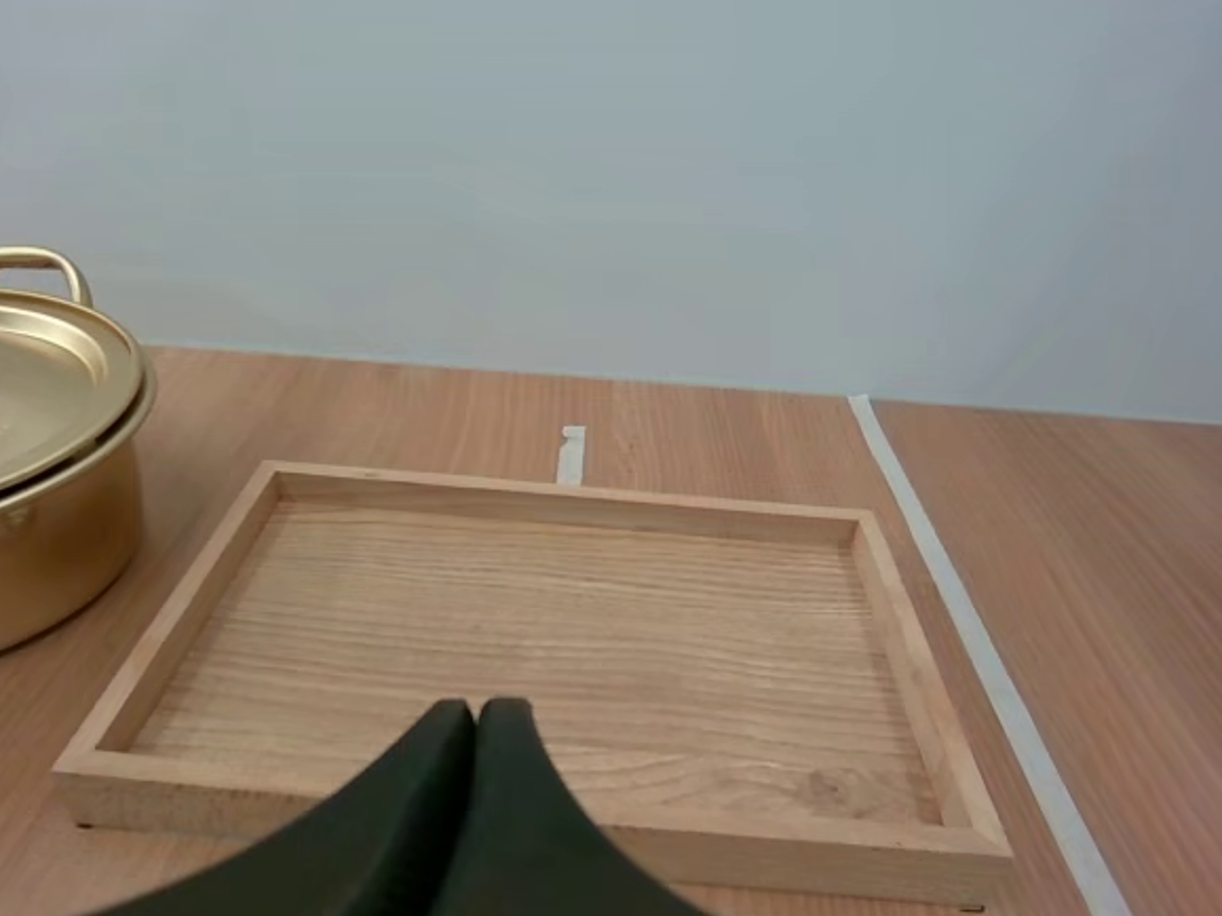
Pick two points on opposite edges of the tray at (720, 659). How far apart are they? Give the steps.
Physical span ≈ 26.0 cm
Edges: (138, 642), (952, 712)
Apparent span = √((952 − 138)² + (712 − 642)²) = 817 px
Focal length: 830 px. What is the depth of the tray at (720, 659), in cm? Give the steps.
Depth = focal length × physical span / apparent span = 830 × 26.0 / 817 = 26.4 cm
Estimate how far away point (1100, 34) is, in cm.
36.5
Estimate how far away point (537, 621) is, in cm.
30.2
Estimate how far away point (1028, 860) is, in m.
0.242
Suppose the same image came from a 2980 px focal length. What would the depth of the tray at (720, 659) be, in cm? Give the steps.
Depth = focal length × physical span / apparent span = 2980 × 26.0 / 817 = 94.8 cm
